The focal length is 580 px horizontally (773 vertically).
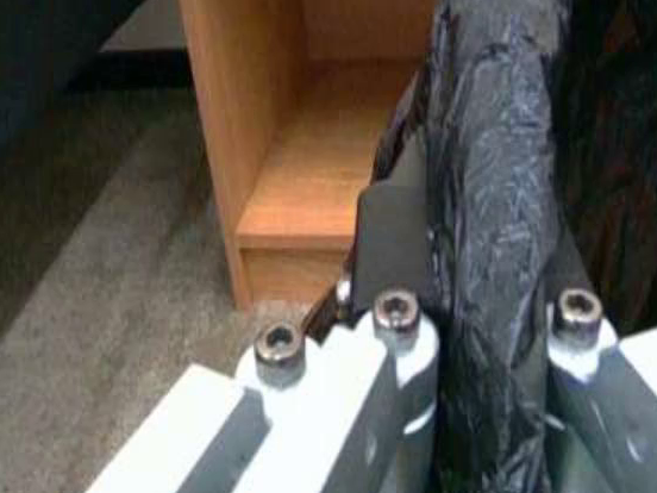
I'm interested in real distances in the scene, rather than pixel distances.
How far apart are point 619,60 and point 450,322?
109 millimetres

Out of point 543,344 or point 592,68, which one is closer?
point 543,344

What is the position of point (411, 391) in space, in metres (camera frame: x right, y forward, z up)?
(0.013, 0.090, -0.016)

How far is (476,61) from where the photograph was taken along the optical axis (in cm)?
10.2

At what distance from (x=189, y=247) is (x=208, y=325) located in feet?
0.352

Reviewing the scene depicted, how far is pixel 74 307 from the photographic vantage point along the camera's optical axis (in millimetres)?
634

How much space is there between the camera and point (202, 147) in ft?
2.618

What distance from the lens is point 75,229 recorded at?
0.722 meters

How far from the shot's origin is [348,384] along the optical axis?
0.082 m

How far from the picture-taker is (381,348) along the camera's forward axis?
0.285ft

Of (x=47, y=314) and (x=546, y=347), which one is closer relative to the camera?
(x=546, y=347)

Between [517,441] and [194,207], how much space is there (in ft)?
2.152

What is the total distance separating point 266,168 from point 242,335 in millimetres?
132

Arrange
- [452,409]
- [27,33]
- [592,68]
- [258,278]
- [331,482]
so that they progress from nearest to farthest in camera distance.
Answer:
[331,482] < [452,409] < [592,68] < [27,33] < [258,278]

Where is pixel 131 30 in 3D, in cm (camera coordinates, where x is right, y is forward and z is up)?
(-30.1, 91.9, 25.1)

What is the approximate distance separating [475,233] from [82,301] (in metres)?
0.611

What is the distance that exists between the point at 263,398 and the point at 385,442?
1.9 centimetres

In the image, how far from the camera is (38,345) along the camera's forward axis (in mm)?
608

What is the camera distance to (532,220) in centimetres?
9.0

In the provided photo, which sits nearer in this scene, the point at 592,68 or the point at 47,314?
the point at 592,68

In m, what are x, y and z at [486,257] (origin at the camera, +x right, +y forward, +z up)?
(0.025, 0.090, -0.001)

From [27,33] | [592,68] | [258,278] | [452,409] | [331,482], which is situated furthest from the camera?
[258,278]

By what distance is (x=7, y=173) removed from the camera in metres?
0.833
